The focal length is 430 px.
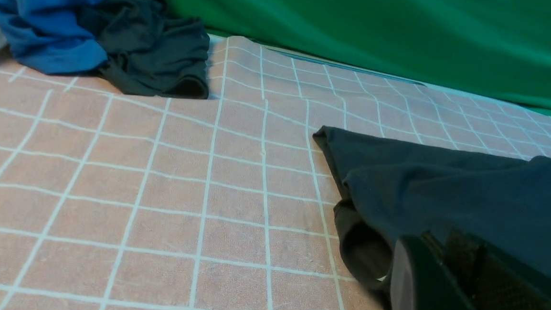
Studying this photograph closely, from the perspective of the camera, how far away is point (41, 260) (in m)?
0.253

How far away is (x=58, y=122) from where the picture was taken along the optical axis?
362 mm

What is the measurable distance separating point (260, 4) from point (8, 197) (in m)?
0.416

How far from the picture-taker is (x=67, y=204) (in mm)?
293

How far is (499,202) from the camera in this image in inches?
14.78

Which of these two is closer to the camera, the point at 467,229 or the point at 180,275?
the point at 180,275

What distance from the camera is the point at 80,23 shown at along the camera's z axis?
451 mm

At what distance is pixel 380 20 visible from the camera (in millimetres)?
610

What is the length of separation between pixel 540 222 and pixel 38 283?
0.378 meters

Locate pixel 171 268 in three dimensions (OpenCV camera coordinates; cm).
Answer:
(-6.5, 7.1, 27.1)

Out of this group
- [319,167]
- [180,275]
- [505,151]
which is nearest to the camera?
[180,275]

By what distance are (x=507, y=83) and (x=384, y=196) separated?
0.465 meters

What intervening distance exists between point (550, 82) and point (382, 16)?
303 millimetres

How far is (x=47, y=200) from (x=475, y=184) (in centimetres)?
34.1

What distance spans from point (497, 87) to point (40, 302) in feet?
2.229

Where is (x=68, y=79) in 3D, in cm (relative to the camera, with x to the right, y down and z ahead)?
(-20.2, -7.4, 42.5)

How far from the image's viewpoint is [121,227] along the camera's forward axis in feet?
0.947

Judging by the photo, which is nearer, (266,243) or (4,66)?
(266,243)

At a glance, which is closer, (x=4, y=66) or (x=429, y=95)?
(x=4, y=66)

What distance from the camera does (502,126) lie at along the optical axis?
602 millimetres

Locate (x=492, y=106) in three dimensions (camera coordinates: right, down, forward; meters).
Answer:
(0.333, -0.075, 0.662)

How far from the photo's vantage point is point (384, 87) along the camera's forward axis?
1.983 ft

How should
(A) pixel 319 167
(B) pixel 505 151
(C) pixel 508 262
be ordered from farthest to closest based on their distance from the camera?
1. (B) pixel 505 151
2. (A) pixel 319 167
3. (C) pixel 508 262
